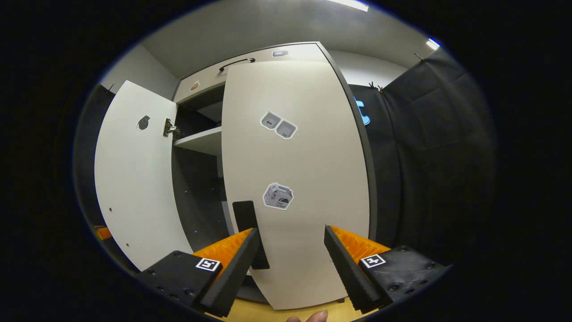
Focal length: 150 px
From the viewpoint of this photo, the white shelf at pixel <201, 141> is 373 millimetres away.
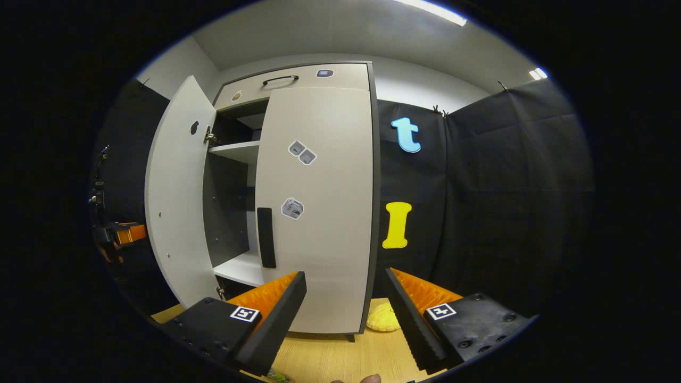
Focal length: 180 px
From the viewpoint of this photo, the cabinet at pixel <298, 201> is 355 millimetres away.
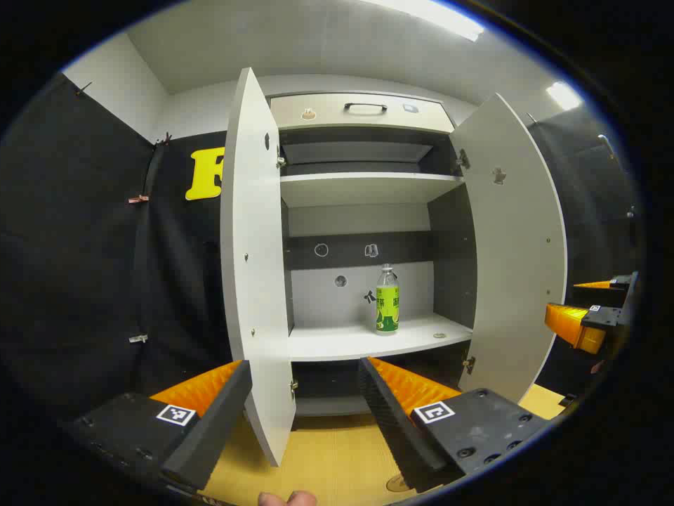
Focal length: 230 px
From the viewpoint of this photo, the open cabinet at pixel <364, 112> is 476 millimetres away.
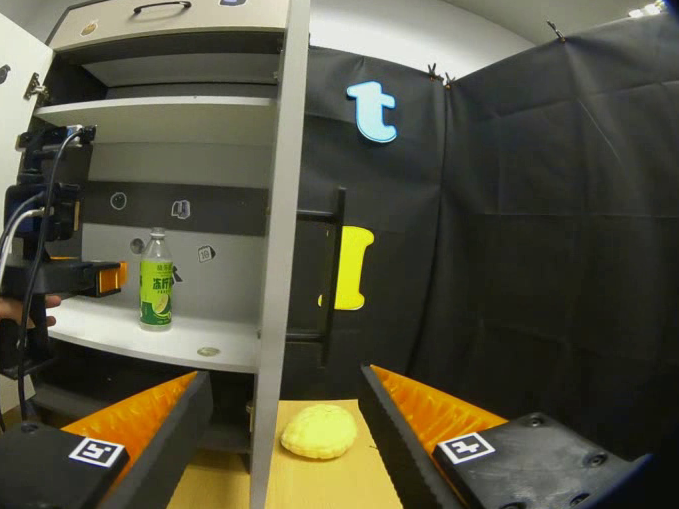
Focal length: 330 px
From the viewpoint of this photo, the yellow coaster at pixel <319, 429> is 606 millimetres away.
